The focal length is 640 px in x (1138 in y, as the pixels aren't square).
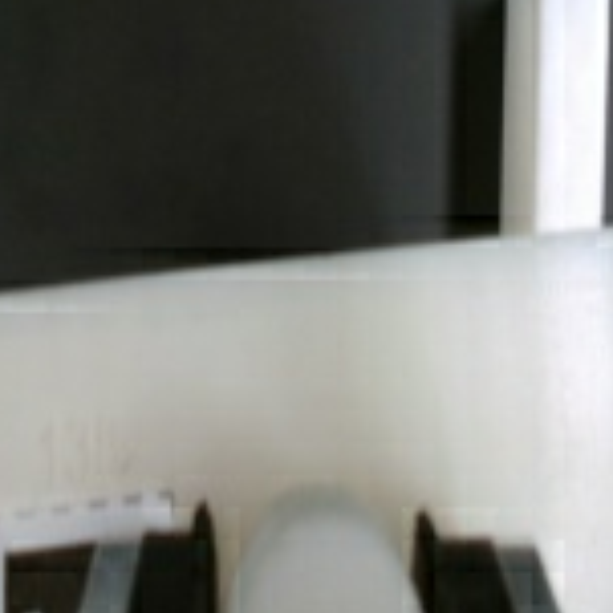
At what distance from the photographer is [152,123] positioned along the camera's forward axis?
0.219 metres

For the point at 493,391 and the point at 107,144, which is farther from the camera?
the point at 107,144

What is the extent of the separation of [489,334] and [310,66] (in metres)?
0.097

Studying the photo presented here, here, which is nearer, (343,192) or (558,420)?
(558,420)

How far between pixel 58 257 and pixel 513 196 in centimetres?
15.6

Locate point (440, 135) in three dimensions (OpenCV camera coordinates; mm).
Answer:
(46, -33, 223)

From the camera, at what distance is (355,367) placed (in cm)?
14.4

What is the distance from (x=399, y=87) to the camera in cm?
22.1

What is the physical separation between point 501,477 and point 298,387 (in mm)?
46

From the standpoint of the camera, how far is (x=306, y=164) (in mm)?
222

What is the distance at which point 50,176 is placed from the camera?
0.718 feet

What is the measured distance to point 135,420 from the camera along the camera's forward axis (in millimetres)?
140

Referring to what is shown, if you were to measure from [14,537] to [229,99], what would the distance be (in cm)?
11.3

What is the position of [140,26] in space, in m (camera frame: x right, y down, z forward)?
(-0.057, -0.054, 0.216)

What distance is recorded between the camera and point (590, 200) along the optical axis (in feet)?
0.645

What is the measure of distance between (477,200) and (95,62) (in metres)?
0.135

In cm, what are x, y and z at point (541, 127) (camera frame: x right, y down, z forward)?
(7.1, -3.1, 19.7)

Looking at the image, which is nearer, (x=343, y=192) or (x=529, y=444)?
(x=529, y=444)

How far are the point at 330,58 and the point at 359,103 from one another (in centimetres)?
1.3

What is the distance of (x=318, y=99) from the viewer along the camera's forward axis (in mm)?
221

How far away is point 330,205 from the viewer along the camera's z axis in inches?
8.81
